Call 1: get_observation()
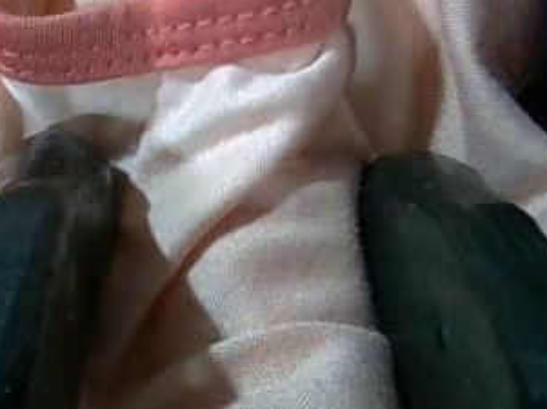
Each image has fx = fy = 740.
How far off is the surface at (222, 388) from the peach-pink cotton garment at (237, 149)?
2.8 cm

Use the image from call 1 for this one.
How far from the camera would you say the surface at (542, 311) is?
6.9 cm

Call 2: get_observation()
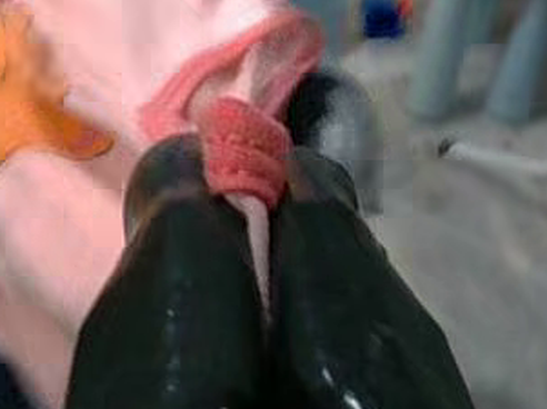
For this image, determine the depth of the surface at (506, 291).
111.8 cm

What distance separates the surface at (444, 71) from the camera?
129.8 cm

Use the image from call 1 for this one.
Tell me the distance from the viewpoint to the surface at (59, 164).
8.9 cm

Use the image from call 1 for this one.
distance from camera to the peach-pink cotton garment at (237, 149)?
9.1 cm

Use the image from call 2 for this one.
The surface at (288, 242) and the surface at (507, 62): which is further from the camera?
the surface at (507, 62)

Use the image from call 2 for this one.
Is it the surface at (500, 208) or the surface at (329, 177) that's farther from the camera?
the surface at (500, 208)

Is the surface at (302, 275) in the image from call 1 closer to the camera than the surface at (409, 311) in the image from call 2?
no

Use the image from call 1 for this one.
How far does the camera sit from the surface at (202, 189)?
9.1 cm

